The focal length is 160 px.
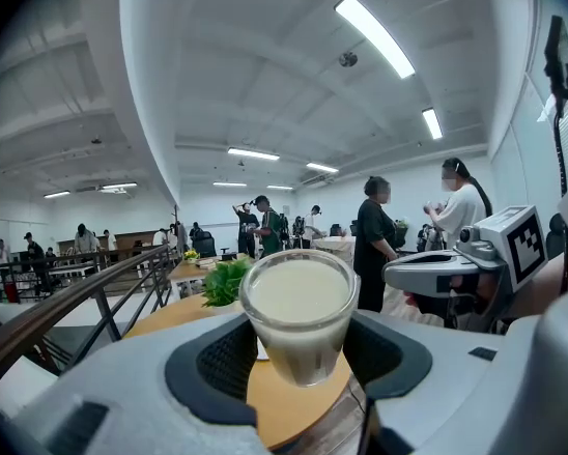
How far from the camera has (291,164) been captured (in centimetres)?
557.4

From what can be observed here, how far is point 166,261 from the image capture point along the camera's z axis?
2.71m

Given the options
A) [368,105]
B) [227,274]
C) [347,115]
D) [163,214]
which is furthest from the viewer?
[163,214]

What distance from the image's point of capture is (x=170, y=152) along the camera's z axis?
120.08 inches

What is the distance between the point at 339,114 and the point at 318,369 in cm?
420.4

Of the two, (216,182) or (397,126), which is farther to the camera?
(216,182)

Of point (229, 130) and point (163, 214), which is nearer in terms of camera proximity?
point (229, 130)

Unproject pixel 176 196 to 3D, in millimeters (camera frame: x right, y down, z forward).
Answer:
(-3297, -966, 4326)

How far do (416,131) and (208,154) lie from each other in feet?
19.69

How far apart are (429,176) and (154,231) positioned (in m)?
8.86

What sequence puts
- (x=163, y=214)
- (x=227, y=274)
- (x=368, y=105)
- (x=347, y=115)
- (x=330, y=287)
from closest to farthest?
(x=330, y=287), (x=227, y=274), (x=368, y=105), (x=347, y=115), (x=163, y=214)

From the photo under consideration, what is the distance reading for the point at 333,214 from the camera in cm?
590.5

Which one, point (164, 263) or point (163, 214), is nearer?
point (164, 263)

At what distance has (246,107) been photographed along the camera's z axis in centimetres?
272.4

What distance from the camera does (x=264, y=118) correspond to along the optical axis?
3155mm

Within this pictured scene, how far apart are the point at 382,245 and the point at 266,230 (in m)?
1.53

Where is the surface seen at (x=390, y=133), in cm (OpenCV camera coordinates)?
(293.4, -272.4, 346.6)

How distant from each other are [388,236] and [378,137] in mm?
4387

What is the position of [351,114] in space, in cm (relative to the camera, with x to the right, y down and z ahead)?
(152.3, -266.6, 299.7)

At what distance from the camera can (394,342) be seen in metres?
0.05

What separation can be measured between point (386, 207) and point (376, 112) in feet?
9.24

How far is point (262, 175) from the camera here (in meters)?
6.31

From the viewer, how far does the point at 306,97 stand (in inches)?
101.35
